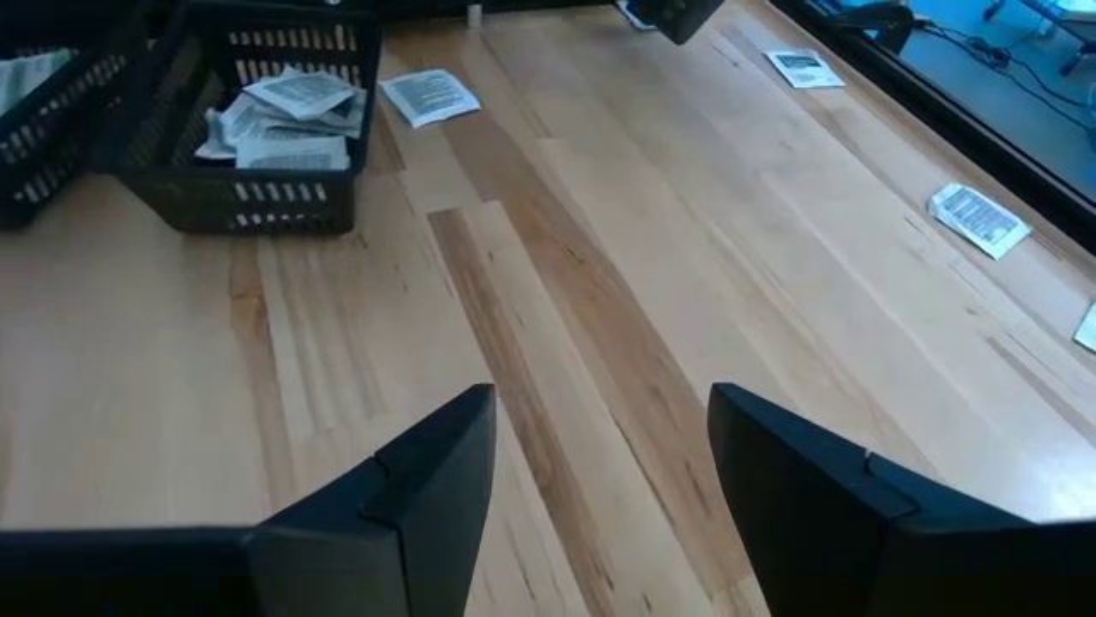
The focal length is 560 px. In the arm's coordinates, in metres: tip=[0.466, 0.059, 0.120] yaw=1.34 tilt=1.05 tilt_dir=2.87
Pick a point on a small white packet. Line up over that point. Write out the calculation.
Small white packet: pixel (976, 216)
Where the gripper would land: (566, 575)
Error right in the image ~ 0.282 m
Error up in the image ~ 0.232 m
Image right, in the arm's axes = (cos(yaw), sin(yaw)) = (cos(1.34), sin(1.34)) = (0.229, 0.973)
Image up, in the arm's axes = (-sin(yaw), cos(yaw)) = (-0.973, 0.229)
Move = error right * image right + error up * image up = 0.282 * (0.229, 0.973) + 0.232 * (-0.973, 0.229) = (-0.161, 0.328) m
Target = tip + move = (0.466, 0.059) + (-0.161, 0.328) = (0.305, 0.387) m
Length of the move = sqrt((-0.161)**2 + 0.328**2) = 0.365 m
Lined up to begin with (within 0.02 m)? 0.365 >= 0.02, so no
